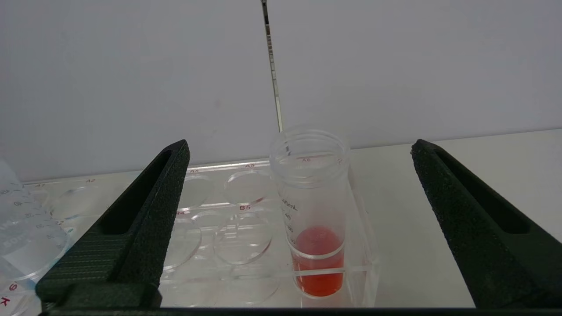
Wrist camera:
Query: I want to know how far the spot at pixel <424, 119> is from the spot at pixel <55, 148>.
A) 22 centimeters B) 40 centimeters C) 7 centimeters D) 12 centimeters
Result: B) 40 centimeters
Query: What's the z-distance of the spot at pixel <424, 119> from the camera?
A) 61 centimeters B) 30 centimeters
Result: B) 30 centimeters
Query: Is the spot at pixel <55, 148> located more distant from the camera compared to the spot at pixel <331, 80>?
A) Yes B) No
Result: A) Yes
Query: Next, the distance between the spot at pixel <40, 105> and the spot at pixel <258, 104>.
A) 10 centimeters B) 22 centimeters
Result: B) 22 centimeters
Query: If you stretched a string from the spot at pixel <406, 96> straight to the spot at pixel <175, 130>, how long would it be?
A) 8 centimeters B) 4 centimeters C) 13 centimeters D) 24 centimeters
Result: D) 24 centimeters
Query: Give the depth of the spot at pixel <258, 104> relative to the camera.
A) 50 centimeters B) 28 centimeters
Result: B) 28 centimeters
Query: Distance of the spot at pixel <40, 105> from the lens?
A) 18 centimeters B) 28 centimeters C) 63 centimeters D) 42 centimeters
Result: B) 28 centimeters
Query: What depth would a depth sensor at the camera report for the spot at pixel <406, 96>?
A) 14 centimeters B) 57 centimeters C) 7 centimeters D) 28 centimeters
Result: D) 28 centimeters
